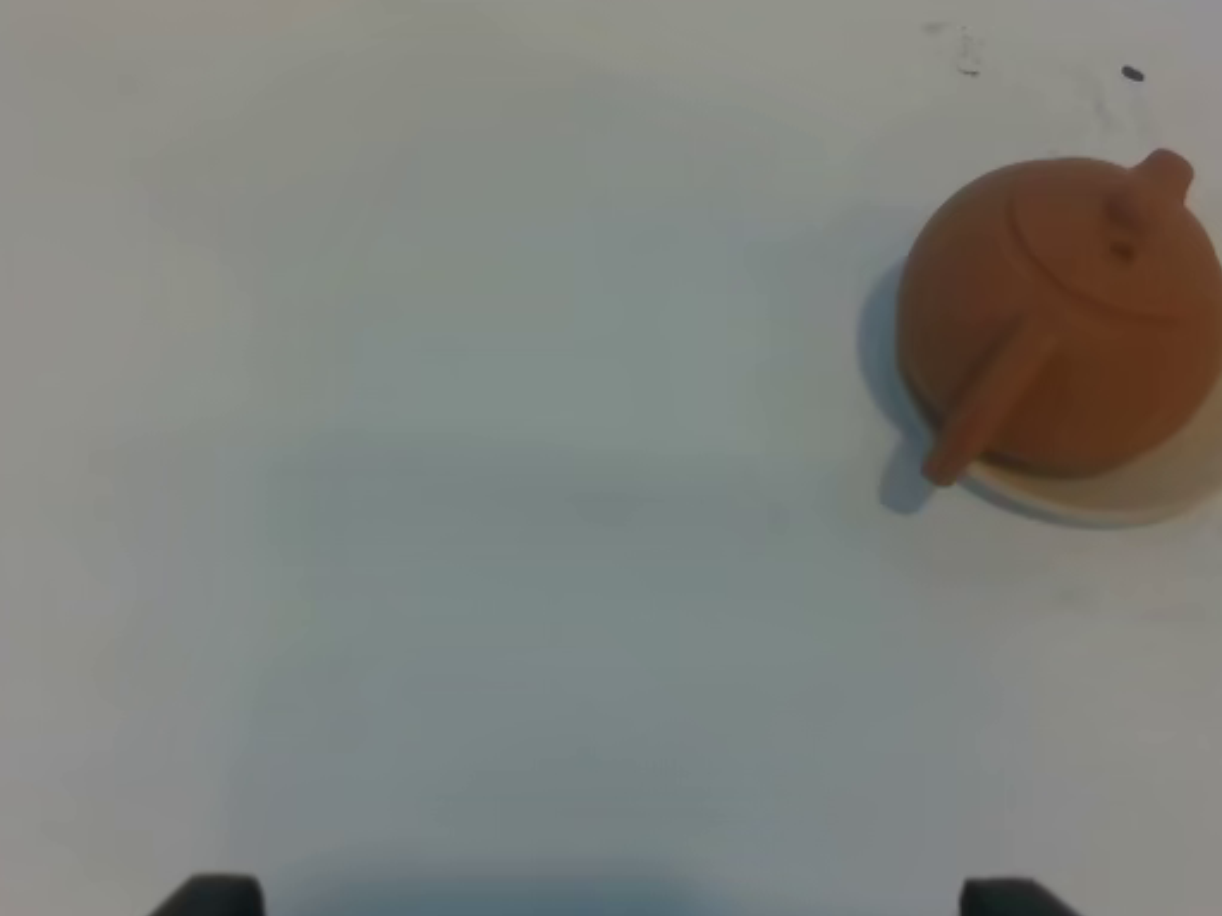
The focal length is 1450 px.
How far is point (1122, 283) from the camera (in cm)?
39.3
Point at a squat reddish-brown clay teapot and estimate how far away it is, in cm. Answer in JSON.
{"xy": [1065, 312], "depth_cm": 38.9}
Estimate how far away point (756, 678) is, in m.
0.404
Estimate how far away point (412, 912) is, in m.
0.355
